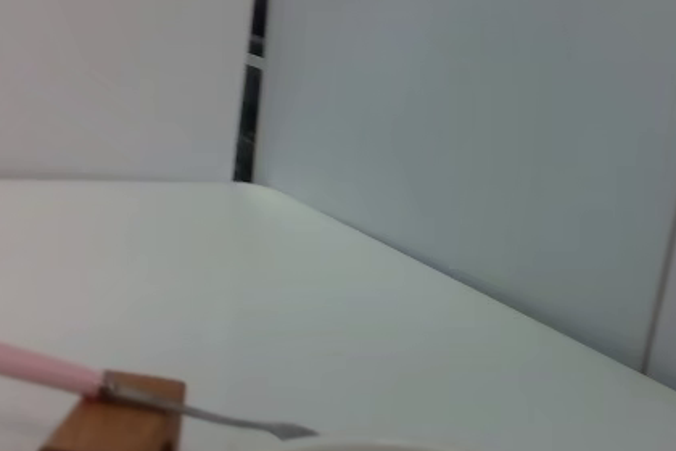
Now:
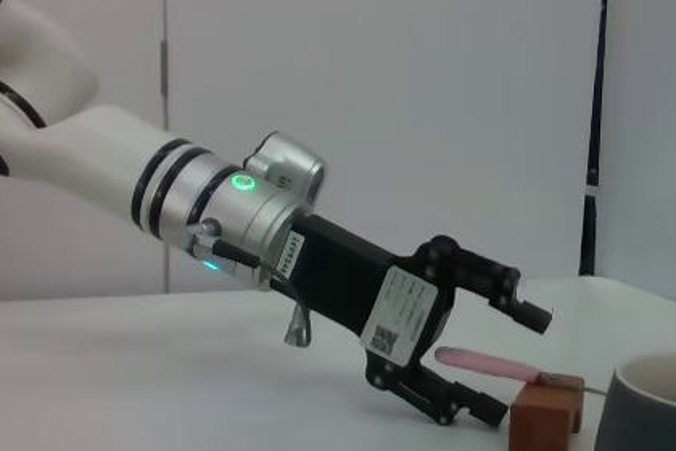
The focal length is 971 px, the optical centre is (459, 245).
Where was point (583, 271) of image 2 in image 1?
[237, 175]
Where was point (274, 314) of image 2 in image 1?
out of view
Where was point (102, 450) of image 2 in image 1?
out of view
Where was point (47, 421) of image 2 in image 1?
out of view
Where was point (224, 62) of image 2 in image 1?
out of view
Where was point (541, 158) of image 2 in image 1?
[187, 23]
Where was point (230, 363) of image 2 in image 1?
out of view
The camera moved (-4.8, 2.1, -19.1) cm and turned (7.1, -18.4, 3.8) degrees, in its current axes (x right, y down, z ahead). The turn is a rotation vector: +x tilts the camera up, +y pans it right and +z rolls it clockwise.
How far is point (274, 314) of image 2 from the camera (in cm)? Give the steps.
In image 1: out of view, so can't triangulate
Depth ≈ 77.8 cm
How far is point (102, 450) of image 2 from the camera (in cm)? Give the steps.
In image 1: out of view, so can't triangulate
Depth ≈ 48.5 cm
